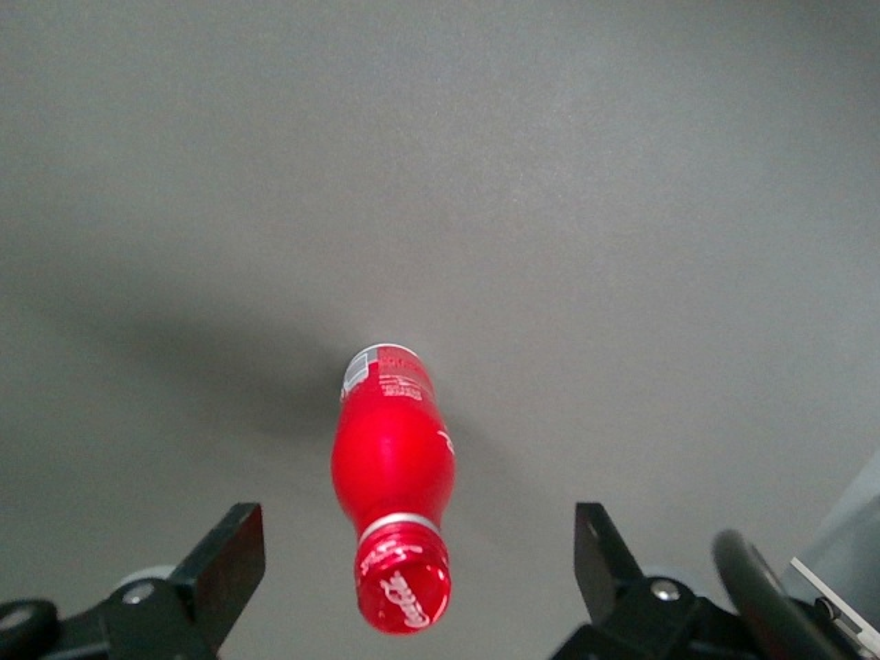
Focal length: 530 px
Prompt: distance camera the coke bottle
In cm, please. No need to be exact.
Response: 17

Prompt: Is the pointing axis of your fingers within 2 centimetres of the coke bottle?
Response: Yes

